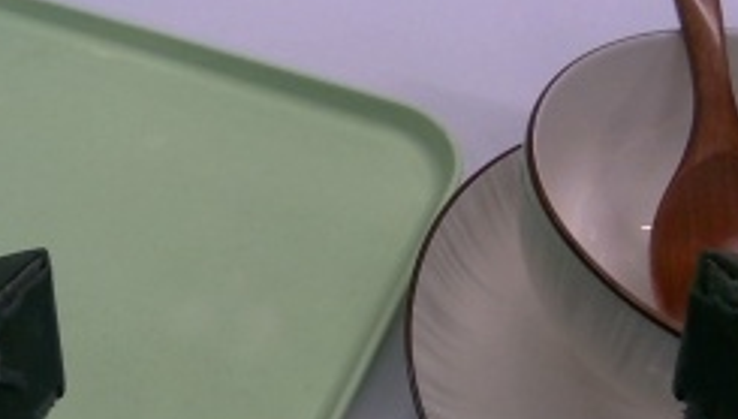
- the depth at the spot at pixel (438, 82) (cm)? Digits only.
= 29.5
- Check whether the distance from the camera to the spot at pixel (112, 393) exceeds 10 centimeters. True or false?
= true
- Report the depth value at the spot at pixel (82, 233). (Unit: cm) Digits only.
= 23.0
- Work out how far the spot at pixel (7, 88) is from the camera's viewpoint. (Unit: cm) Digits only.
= 28.3
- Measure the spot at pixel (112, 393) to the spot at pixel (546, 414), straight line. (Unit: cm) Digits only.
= 12.7
